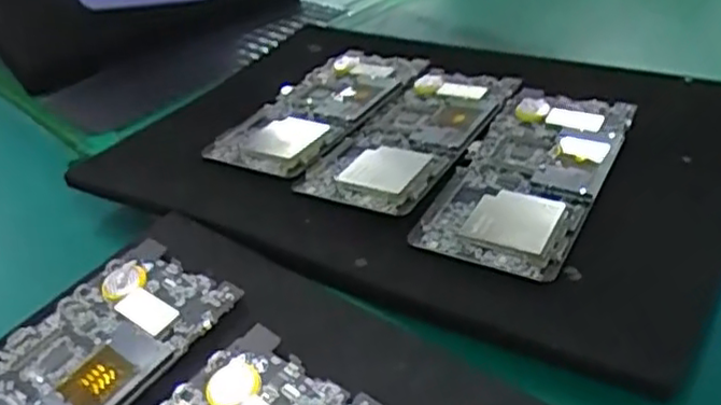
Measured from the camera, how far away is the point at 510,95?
41.9cm

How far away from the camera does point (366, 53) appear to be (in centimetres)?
47.5

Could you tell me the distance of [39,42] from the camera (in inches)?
18.74

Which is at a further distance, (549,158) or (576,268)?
(549,158)

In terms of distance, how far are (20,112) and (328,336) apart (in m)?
0.366

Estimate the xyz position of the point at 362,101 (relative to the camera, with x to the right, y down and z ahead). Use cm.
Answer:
(0.1, -6.0, 43.0)

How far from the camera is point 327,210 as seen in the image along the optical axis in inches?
14.36

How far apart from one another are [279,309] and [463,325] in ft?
0.259

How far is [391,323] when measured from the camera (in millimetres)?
304

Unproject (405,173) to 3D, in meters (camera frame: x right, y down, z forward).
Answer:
(0.023, -0.015, 0.370)

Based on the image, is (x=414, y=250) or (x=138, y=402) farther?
(x=414, y=250)

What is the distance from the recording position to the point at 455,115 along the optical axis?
404 mm

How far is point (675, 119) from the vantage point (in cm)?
38.9

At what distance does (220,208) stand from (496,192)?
0.141 metres

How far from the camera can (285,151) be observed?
1.321 ft

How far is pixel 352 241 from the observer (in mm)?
343

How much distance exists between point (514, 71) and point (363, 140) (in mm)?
103

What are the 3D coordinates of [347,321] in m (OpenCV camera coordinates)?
(-0.006, 0.049, 0.297)

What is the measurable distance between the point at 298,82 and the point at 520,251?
0.635ft

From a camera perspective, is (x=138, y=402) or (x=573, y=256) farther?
(x=573, y=256)

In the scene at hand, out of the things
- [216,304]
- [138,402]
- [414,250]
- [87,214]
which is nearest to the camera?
[138,402]

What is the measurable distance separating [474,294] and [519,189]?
6.7cm

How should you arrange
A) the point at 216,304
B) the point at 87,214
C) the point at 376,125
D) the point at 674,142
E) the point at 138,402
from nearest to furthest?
the point at 138,402
the point at 216,304
the point at 674,142
the point at 376,125
the point at 87,214
